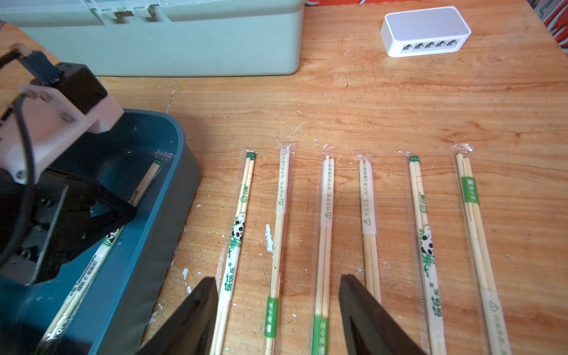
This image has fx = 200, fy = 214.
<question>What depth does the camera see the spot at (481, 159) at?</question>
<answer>Roughly 22.2cm.</answer>
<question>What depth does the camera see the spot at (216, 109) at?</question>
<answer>Roughly 29.7cm.</answer>
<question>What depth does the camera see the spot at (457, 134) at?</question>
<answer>Roughly 23.8cm.</answer>
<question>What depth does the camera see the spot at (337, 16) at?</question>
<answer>Roughly 36.4cm.</answer>
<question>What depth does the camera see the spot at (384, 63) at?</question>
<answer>Roughly 30.1cm.</answer>
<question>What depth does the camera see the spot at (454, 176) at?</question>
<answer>Roughly 21.7cm.</answer>
